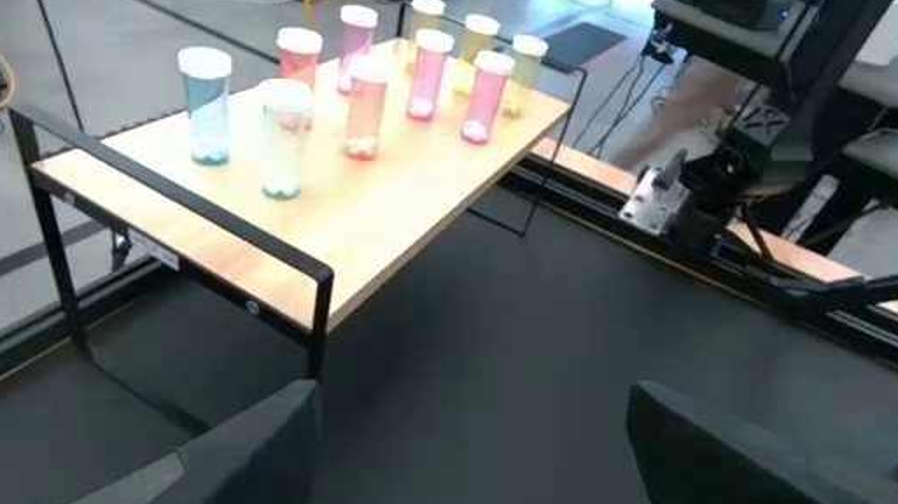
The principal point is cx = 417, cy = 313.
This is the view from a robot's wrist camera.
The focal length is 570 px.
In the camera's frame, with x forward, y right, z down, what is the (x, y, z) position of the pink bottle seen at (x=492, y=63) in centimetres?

(41.2, 5.5, -18.2)

